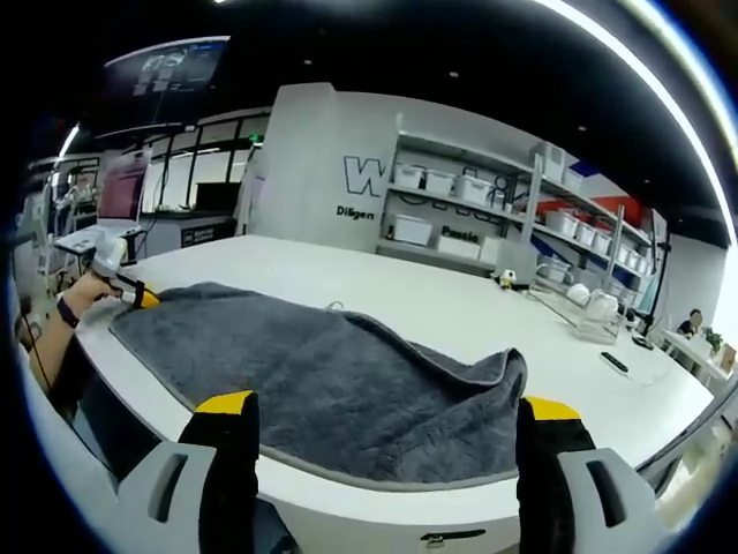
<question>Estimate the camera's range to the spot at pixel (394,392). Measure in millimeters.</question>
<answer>292 mm</answer>
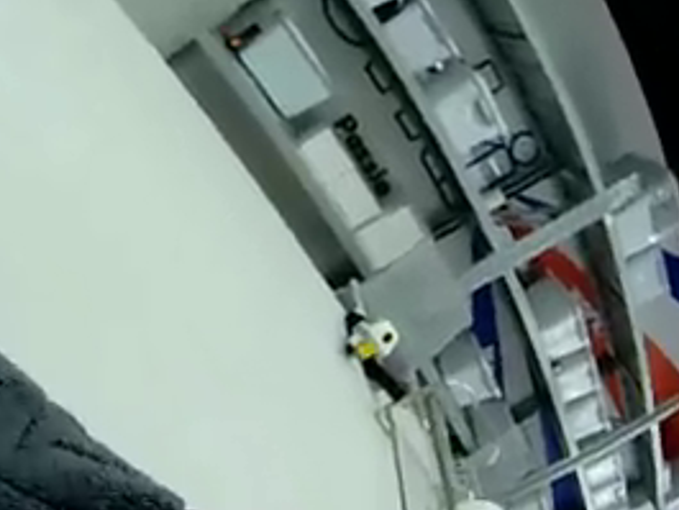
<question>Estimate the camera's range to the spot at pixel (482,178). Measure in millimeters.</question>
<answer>2875 mm</answer>
